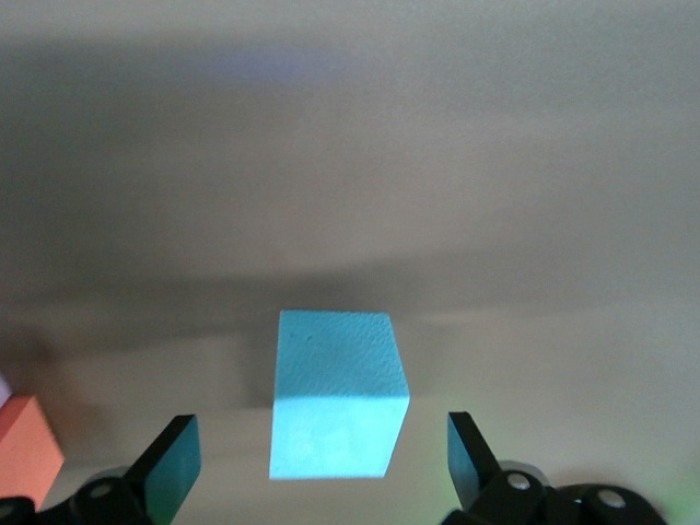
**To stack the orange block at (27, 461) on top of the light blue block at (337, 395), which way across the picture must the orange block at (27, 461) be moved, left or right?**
right

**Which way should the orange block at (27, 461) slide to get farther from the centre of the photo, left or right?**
left

